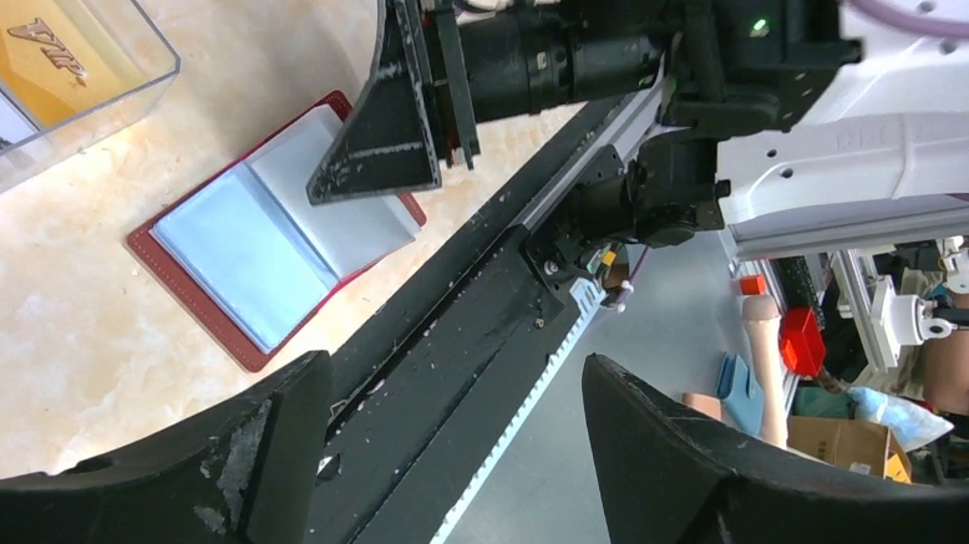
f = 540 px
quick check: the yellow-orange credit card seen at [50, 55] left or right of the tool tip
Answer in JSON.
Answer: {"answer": "left"}
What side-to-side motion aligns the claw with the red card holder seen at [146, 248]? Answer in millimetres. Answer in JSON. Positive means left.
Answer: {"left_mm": 167}
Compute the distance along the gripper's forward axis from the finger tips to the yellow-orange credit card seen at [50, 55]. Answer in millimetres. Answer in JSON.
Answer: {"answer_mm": 168}
